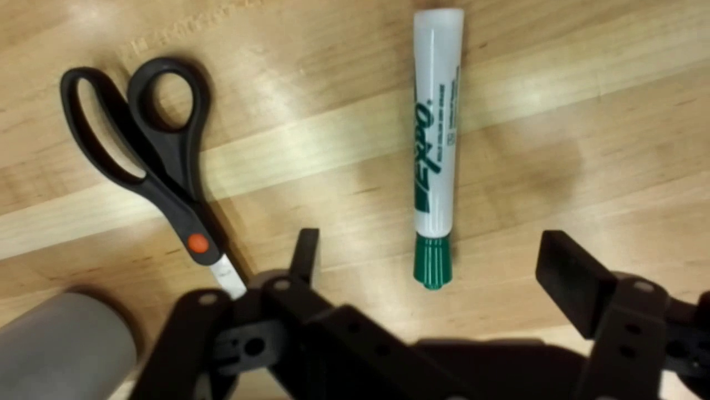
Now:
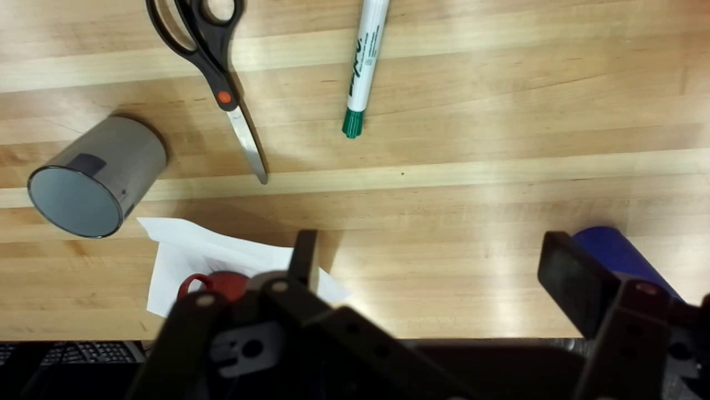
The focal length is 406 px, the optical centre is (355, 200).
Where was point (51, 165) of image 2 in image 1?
out of view
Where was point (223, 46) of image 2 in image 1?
[186, 162]
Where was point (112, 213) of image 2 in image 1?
out of view
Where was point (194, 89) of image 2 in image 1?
[163, 237]
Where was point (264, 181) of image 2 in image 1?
hidden
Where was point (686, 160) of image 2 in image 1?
out of view
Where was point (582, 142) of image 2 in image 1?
out of view
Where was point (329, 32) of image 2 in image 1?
[353, 106]
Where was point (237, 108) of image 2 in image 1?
[223, 257]
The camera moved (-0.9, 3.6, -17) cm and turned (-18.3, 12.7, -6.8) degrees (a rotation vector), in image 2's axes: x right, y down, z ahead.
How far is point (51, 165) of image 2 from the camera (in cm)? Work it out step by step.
In image 1: out of view, so can't triangulate
Depth ≈ 30.7 cm
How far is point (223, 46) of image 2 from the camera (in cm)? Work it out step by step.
In image 1: (186, 162)
Lens distortion: small
With the camera's turn undone = (186, 162) rotated by (18.3, -12.7, 6.8) degrees = (58, -26)
Shift in x = 58 − 223 = -165 px
Pixels from centre = 58 − 355 = -297 px
Depth = (focal length × move right − pixels from centre × move ahead) / shift = (406 × (-0.9) − (-297) × (-17)) / (-165) = (-365.4 − 5049) / (-165) = -5414.4 / (-165) = 32.8 cm
